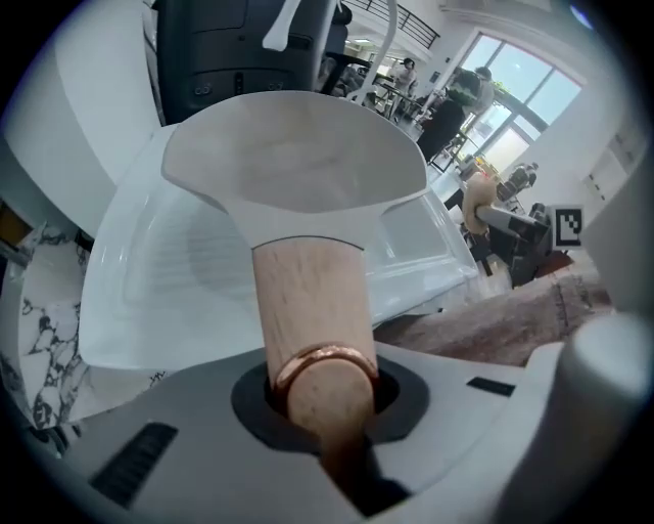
Seen from the camera, of the spot at pixel (223, 228) and the spot at pixel (204, 314) the further one is the spot at pixel (223, 228).
In camera coordinates, the spot at pixel (216, 288) has a depth of 157mm.
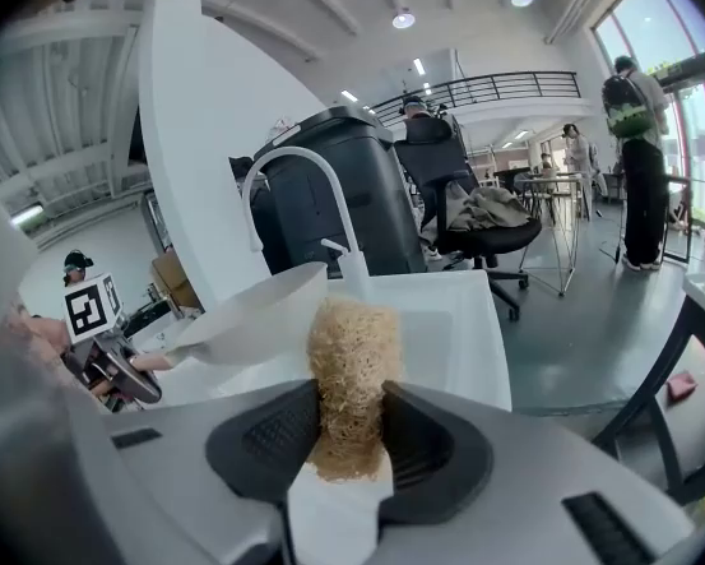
Seen from the camera, of the spot at pixel (465, 360) and the spot at pixel (283, 161) the further one is the spot at pixel (283, 161).
In camera coordinates, the spot at pixel (481, 263) has a depth of 1011mm.
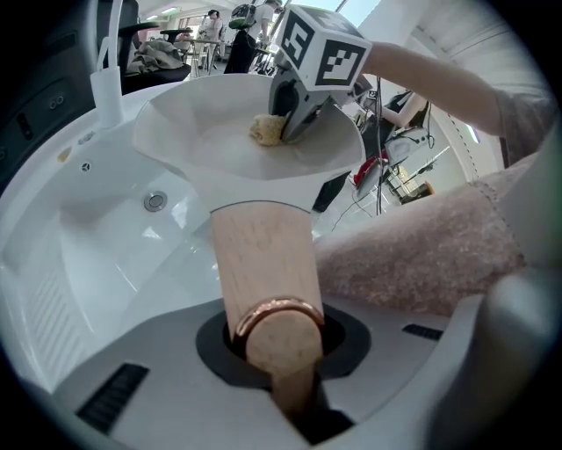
Seen from the camera, of the spot at pixel (233, 170) and the spot at pixel (234, 118) the further one is the spot at pixel (234, 118).
In camera coordinates, the spot at pixel (204, 214) has a depth of 280mm.
